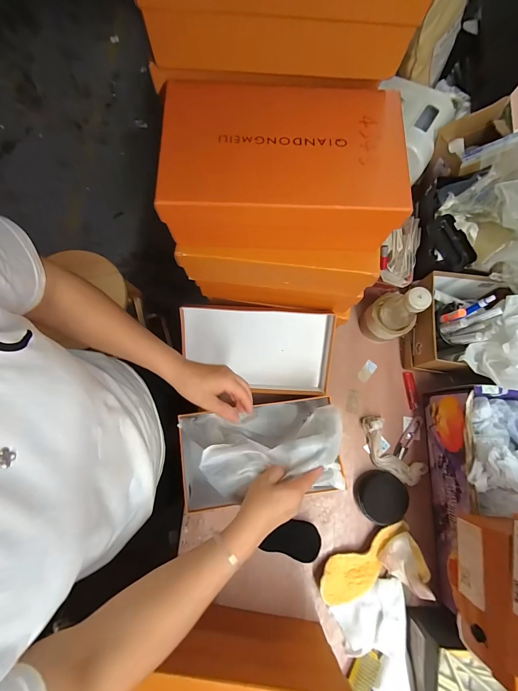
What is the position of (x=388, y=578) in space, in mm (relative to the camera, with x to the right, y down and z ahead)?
(243, 437, 555)

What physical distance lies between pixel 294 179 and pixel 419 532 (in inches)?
28.34

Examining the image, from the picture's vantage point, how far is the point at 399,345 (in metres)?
0.65

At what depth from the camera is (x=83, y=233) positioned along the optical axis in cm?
143.9

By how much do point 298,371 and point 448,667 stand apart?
581mm

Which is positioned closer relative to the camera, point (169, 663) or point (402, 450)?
point (169, 663)

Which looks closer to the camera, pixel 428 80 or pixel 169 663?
pixel 169 663

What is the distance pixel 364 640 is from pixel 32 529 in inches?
23.87

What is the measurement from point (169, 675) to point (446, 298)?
2.475 feet

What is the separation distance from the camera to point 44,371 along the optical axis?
25.0 cm

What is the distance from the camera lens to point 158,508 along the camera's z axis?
76.9cm

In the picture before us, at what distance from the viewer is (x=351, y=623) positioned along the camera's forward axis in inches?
21.22

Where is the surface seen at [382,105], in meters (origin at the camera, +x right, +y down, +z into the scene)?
(0.152, -0.295, 0.364)

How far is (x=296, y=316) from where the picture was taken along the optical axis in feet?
1.83

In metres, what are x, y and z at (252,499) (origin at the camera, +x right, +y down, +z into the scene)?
(-0.009, 0.212, 0.407)

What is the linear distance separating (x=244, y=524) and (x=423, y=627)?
41.4cm

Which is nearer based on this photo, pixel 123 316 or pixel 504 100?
pixel 123 316

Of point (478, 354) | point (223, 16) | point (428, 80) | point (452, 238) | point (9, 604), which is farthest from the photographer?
point (428, 80)

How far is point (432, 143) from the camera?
651mm

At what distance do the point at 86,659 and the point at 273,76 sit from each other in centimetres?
65.6

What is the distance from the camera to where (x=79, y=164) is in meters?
1.42

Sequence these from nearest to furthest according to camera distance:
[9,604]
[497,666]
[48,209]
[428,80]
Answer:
[9,604] → [497,666] → [428,80] → [48,209]

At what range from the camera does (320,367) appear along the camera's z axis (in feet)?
2.02
